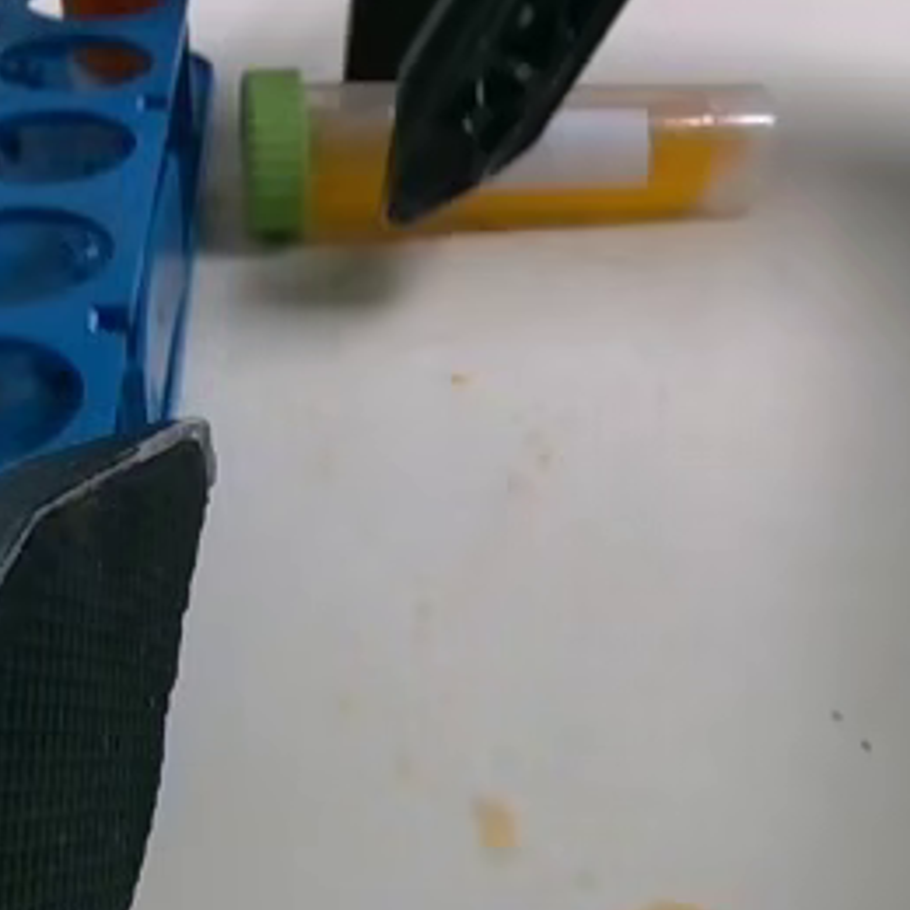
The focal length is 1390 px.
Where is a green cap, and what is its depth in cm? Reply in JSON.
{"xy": [271, 96], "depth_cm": 28.7}
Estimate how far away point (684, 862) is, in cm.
17.5
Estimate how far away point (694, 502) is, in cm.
23.6
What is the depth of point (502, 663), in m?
0.201
